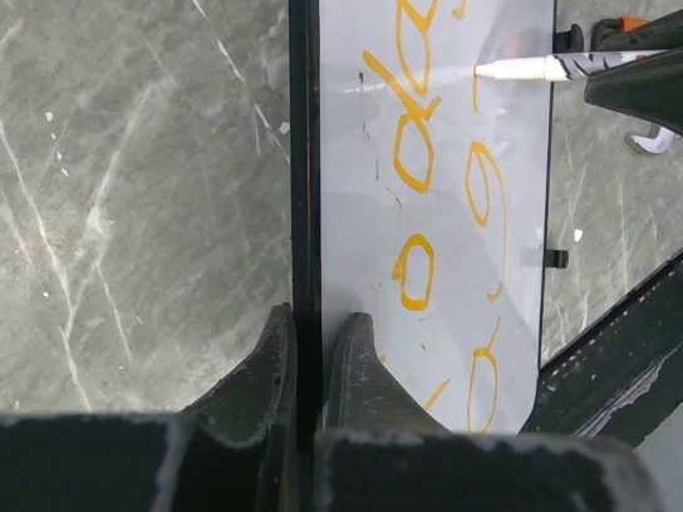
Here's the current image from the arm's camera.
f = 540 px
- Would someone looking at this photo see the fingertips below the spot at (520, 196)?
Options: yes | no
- yes
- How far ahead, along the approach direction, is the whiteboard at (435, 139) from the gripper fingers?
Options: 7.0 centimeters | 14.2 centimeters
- 7.0 centimeters
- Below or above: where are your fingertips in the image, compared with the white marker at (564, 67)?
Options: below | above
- below
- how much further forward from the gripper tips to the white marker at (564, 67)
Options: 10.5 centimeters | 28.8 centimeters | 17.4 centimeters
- 10.5 centimeters
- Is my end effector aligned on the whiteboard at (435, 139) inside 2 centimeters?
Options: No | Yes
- No
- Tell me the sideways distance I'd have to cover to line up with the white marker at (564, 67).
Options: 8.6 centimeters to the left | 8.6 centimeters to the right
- 8.6 centimeters to the right
